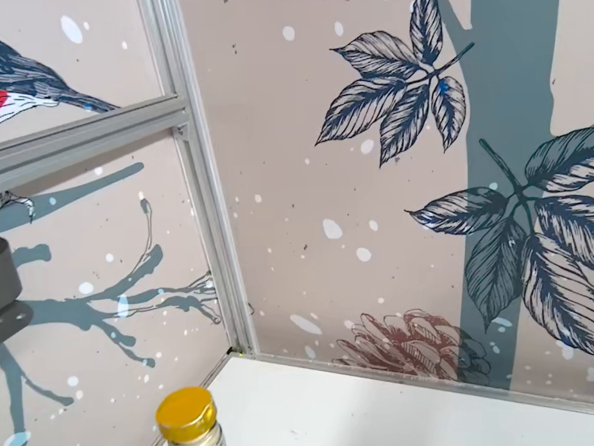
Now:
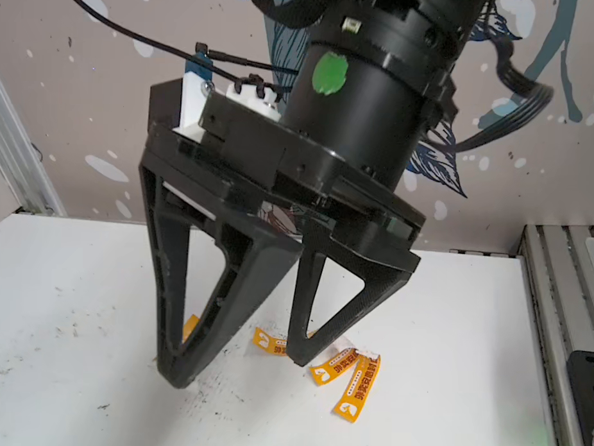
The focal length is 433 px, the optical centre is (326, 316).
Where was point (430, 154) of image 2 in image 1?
[587, 336]
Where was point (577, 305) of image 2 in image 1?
out of view
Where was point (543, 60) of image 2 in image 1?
out of view
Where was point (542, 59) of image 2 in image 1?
out of view
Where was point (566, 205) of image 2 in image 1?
out of view
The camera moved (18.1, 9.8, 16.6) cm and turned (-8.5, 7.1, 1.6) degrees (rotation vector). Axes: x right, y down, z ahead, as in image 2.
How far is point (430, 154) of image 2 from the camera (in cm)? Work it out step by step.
Match in image 1: (587, 336)
Lens distortion: small, but non-square pixels can throw off triangulation
Estimated depth ≈ 50.6 cm
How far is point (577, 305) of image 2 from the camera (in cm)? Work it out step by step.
Match in image 1: out of view, so can't triangulate
Estimated depth ≈ 43.1 cm
